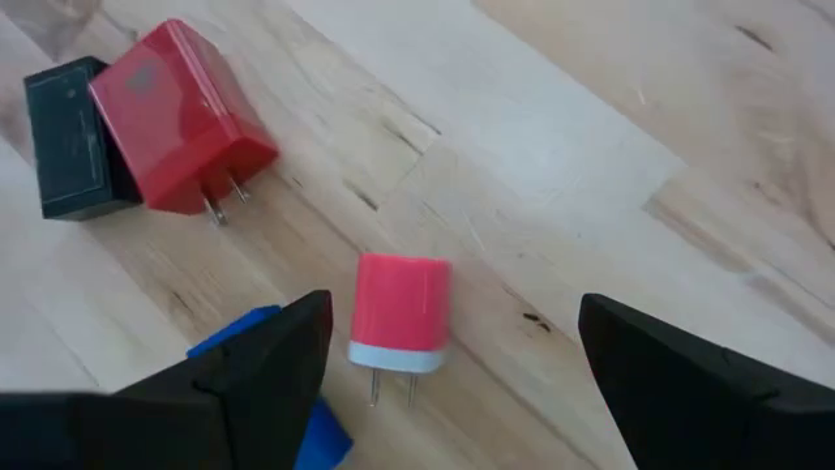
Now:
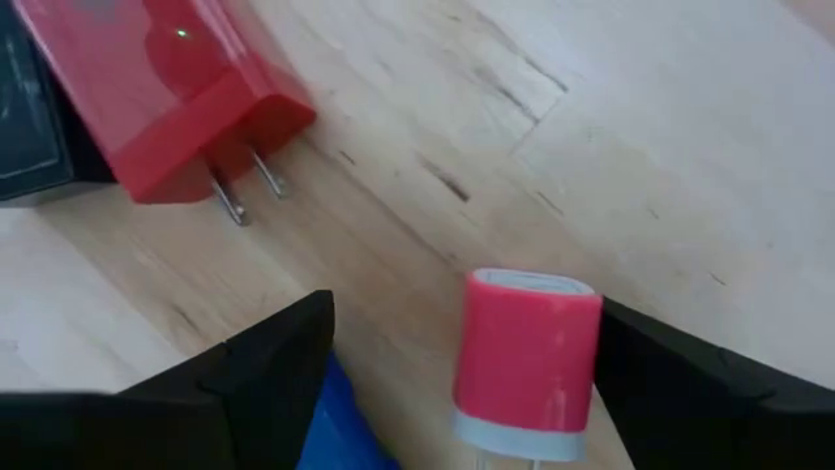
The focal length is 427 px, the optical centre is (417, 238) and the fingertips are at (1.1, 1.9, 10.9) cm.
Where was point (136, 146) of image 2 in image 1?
[154, 171]
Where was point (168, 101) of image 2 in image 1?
[177, 142]
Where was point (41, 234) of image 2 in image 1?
[85, 241]
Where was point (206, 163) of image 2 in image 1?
[199, 184]
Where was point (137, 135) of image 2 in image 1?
[155, 165]
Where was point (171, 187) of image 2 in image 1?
[175, 199]
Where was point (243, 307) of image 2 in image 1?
[222, 291]
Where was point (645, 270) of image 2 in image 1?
[498, 255]
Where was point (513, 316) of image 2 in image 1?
[388, 273]
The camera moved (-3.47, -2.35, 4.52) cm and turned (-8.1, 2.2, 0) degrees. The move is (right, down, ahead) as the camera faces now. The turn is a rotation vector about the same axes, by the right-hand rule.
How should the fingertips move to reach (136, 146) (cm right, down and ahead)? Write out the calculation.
Match in image 1: (154, 171)
Lens distortion: small
With the camera's turn undone = (154, 171) rotated by (8.1, -2.2, 0) degrees = (121, 105)
Shift in y = 105 - 146 = -41 px
Pixels from centre = 105 - 238 = -133 px
Depth = (focal length * move down - pixels from centre * move ahead) / shift = (427 * (-2.35) - (-133) * 4.52) / (-41) = (-1003.45 - (-601.16)) / (-41) = -402.29 / (-41) = 9.8 cm
Right of the camera = (x - centre x) * depth / focal length = (136 - 417) * 9.8 / 427 = -6.4 cm
Down from the camera = (y - centre y) * depth / focal length = (146 - 238) * 9.8 / 427 = -2.1 cm
From the fingertips = (right, down, depth) - fingertips = (-6.4, -2.1, 9.8) - (1.1, 1.9, 10.9) = (-7.5, -4.0, -1.1) cm
If I closed now, would that point be between the fingertips? no
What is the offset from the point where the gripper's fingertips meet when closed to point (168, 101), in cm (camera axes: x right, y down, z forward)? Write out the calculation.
Match in image 1: (177, 142)
Lens distortion: small
With the camera's turn undone = (177, 142) rotated by (8.1, -2.2, 0) degrees = (144, 73)
Shift in y = 73 - 101 = -28 px
Pixels from centre = 73 - 238 = -165 px
Depth = (focal length * move down - pixels from centre * move ahead) / shift = (427 * (-2.35) - (-165) * 4.52) / (-28) = (-1003.45 - (-745.8)) / (-28) = -257.65 / (-28) = 9.2 cm
Right of the camera = (x - centre x) * depth / focal length = (168 - 417) * 9.2 / 427 = -5.4 cm
Down from the camera = (y - centre y) * depth / focal length = (101 - 238) * 9.2 / 427 = -3.0 cm
From the fingertips = (right, down, depth) - fingertips = (-5.4, -3.0, 9.2) - (1.1, 1.9, 10.9) = (-6.5, -4.9, -1.7) cm
If I closed now, would that point be between the fingertips? no
